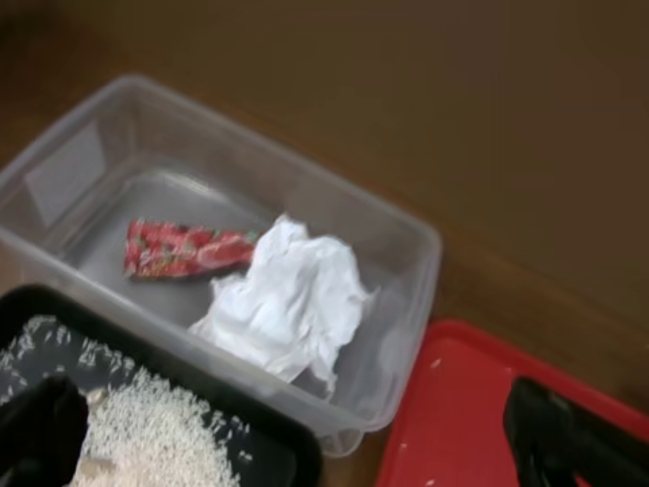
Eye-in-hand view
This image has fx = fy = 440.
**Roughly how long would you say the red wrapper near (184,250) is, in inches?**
I'd say 4.4 in.

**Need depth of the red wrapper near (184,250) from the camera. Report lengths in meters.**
I'd say 0.413 m.

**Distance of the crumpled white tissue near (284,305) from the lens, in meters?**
It's 0.369 m away.

